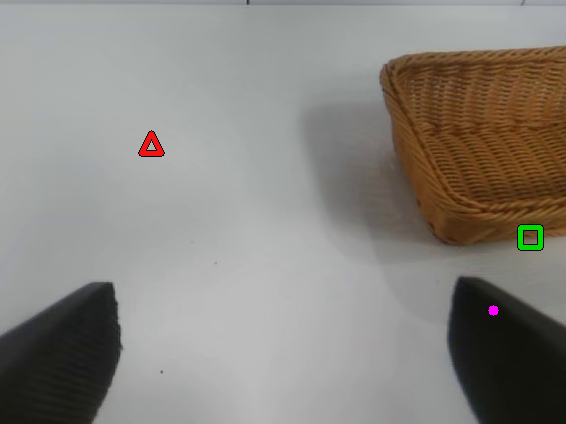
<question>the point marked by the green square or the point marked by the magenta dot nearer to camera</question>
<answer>the point marked by the magenta dot</answer>
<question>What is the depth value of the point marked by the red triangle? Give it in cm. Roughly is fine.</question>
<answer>51 cm</answer>
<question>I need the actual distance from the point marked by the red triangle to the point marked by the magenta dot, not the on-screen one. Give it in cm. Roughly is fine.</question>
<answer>45 cm</answer>
